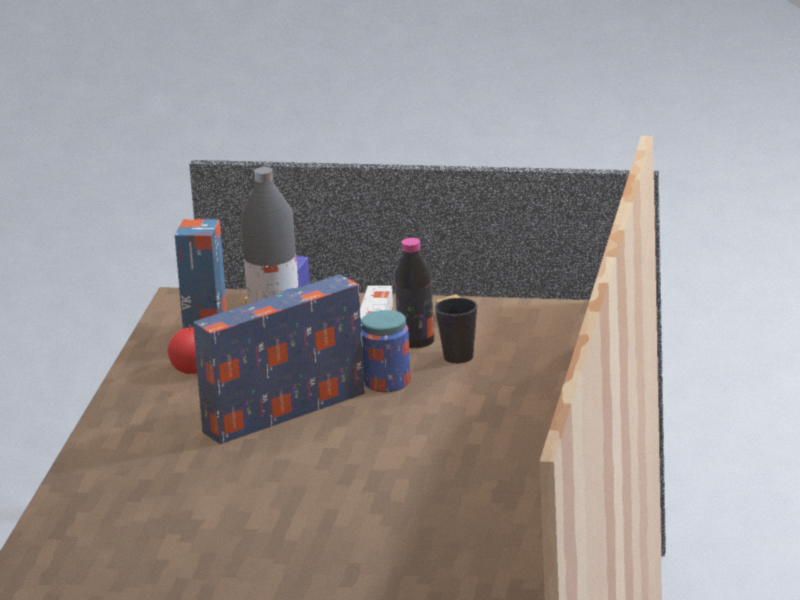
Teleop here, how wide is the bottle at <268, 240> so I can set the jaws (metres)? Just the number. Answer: 0.09
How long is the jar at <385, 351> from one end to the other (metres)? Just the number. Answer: 0.13
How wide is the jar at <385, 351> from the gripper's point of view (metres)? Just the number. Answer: 0.08
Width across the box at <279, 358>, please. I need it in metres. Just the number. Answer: 0.29
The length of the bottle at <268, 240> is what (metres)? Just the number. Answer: 0.22
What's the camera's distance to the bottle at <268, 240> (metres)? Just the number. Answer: 5.33
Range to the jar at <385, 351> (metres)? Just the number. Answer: 5.20
